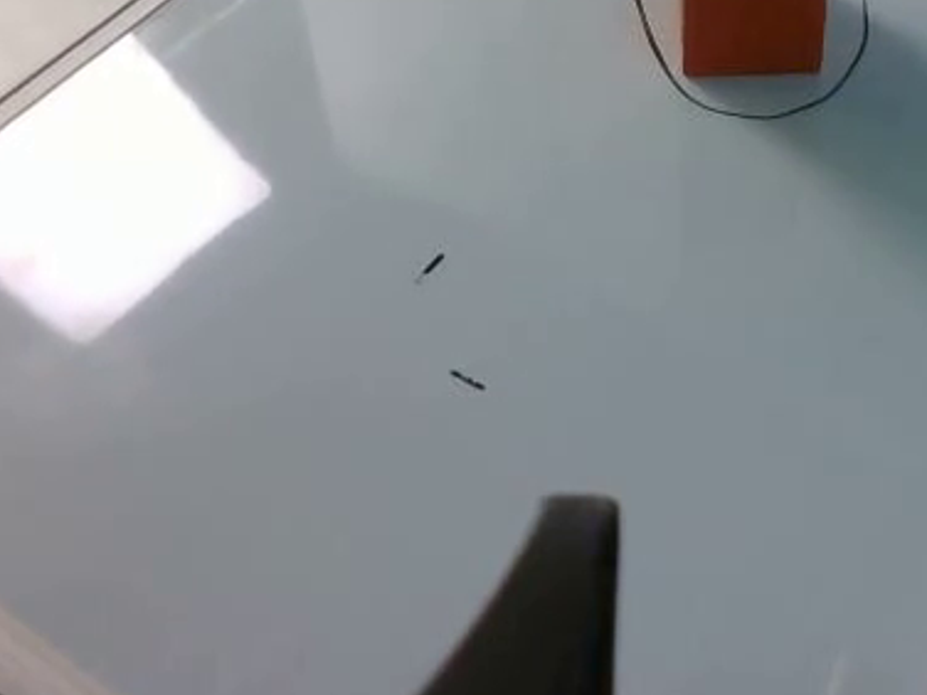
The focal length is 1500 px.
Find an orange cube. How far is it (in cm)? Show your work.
Pixel: (750, 18)
Edges: (684, 22), (825, 16)
Apparent size = √((825 - 684)² + (22 - 16)²) = 141 px
Physical size ≈ 4.8 cm
Distance = focal length × physical size / apparent size = 1500 × 4.8 / 141 = 51.1 cm
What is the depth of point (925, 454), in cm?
43.4
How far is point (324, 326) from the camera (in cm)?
47.0
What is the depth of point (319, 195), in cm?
50.6
